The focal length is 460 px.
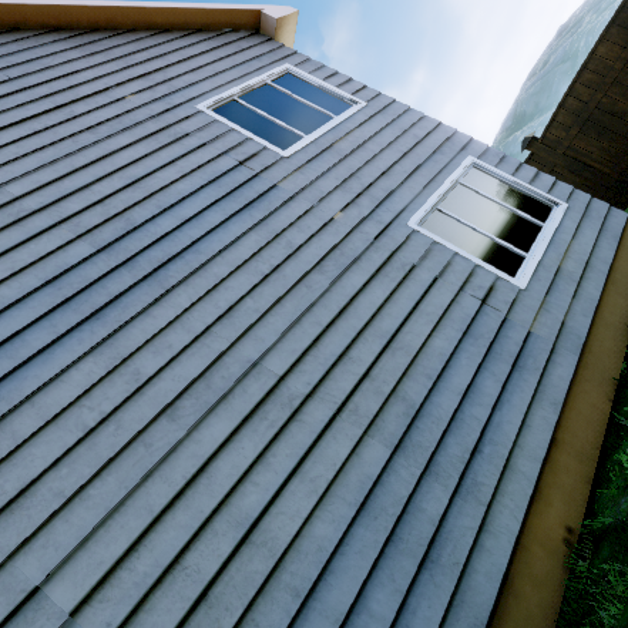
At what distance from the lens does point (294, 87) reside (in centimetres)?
678

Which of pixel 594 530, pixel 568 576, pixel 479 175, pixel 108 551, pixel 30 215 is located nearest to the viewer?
pixel 108 551

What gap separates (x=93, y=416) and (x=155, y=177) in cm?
277

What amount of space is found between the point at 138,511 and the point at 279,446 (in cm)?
101

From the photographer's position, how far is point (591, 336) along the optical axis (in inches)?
181

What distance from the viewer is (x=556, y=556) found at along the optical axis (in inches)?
120

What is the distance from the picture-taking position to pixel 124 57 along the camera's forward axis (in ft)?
20.5

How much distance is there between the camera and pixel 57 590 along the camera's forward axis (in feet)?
7.60

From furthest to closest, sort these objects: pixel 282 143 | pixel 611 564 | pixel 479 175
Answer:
pixel 479 175 > pixel 282 143 > pixel 611 564

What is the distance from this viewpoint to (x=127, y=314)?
142 inches

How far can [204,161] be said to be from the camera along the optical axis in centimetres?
512

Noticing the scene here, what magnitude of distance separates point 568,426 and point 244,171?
4.05m

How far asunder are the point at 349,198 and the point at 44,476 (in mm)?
3979

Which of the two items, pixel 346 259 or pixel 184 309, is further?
pixel 346 259

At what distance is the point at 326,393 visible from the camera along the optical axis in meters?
3.51

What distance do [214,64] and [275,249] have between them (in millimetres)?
3703

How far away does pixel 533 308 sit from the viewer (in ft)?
15.3

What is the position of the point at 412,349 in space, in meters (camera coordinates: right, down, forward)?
(0.84, 0.33, 3.98)

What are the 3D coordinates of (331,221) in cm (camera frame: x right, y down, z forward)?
(17, -95, 492)

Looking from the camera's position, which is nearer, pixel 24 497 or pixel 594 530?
pixel 24 497

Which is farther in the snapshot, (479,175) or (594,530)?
(479,175)

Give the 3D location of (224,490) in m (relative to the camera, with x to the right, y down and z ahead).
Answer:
(-0.59, 1.16, 2.85)

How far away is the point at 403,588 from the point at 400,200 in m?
4.06
